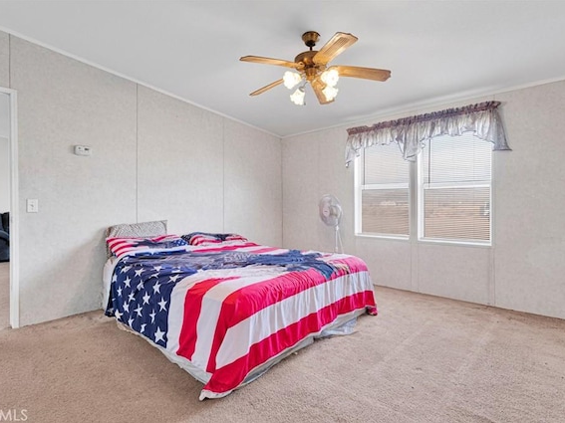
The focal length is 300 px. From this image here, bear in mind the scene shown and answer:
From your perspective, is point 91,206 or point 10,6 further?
point 91,206

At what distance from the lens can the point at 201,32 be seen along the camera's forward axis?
2.48 metres

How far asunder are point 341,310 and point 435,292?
5.96 feet

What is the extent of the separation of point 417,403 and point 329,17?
2.63m

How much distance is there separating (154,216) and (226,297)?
231 centimetres

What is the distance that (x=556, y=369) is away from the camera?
211cm

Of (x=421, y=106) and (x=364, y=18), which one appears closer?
(x=364, y=18)

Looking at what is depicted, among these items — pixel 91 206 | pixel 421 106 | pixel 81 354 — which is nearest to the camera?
pixel 81 354

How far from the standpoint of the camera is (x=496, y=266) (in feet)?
11.3

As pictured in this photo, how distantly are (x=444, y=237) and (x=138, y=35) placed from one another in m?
4.03

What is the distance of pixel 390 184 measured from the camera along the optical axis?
427 centimetres

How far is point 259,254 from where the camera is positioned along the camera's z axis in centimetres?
314

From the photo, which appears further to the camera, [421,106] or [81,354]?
[421,106]

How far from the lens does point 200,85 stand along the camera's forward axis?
3515 mm

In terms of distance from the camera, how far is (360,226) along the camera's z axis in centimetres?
460

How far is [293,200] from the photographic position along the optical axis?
17.6ft

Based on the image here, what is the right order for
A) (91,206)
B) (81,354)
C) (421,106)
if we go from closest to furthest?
(81,354), (91,206), (421,106)

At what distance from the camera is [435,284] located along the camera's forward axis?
384 cm

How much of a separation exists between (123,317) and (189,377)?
104 cm

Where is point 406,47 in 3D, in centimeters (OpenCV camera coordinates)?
(106, -142, 261)

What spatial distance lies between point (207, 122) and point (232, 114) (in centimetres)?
42

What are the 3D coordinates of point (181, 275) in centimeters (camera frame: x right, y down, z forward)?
(-76, 48, 221)

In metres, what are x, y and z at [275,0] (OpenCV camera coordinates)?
(-0.05, -1.48, 2.09)
